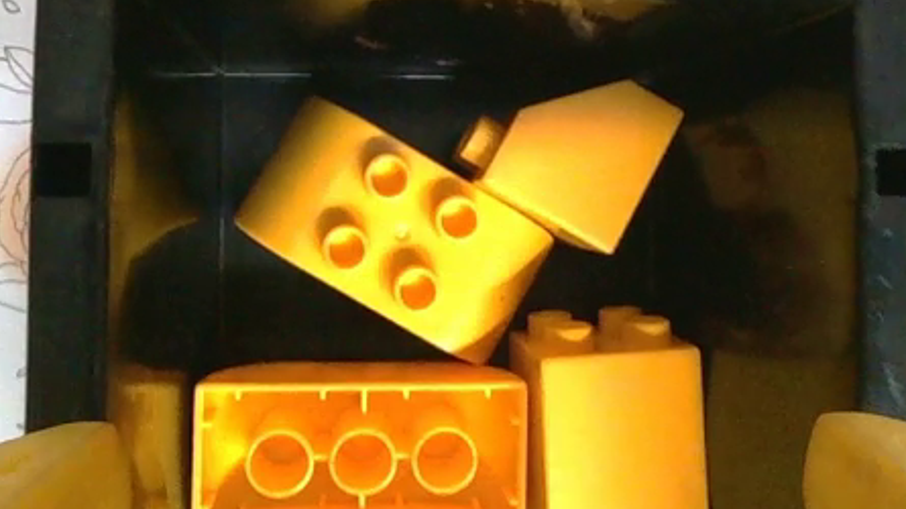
Compared with the jaws, the black bin near (202, 19) is off to the left.
To be level with the black bin near (202, 19), the gripper must still advance 5.3 centimetres.
